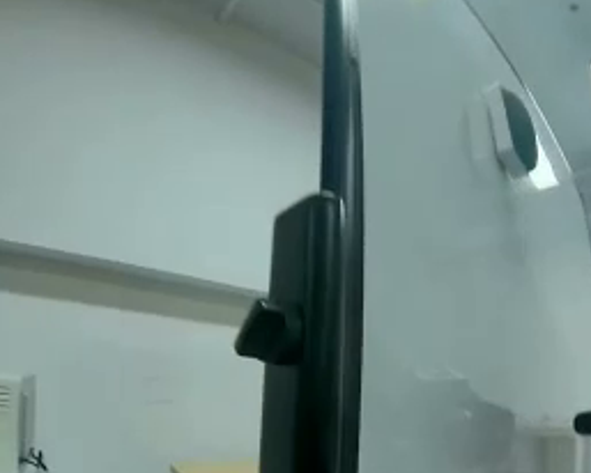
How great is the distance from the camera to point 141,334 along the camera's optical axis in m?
1.329

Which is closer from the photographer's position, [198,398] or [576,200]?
[576,200]

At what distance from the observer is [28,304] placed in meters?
1.128

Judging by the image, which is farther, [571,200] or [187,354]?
[187,354]

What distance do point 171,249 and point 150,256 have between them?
9.6cm

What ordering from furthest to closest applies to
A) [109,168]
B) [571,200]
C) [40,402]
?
[109,168] → [40,402] → [571,200]

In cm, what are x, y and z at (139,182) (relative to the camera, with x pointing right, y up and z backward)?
(-67.0, 25.2, -147.5)

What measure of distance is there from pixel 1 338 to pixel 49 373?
224mm

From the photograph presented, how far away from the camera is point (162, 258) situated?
1.430 metres

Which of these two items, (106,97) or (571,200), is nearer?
(571,200)

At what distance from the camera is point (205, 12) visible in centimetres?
199.3

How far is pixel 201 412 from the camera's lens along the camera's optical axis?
4.433 feet

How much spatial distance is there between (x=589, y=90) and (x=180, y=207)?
3278 millimetres

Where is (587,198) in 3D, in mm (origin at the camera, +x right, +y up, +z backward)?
(3403, 628, -3455)

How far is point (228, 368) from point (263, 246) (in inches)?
24.28

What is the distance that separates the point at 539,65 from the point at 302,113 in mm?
1912

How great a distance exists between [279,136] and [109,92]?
0.907 meters

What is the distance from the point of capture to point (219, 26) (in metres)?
2.022

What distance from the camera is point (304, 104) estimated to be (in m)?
2.221

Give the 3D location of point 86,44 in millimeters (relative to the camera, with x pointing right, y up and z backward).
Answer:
(-985, 965, -1518)

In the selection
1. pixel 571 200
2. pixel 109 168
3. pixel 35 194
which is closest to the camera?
pixel 571 200

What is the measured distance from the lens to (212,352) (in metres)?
1.472

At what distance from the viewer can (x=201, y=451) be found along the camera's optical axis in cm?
128.8
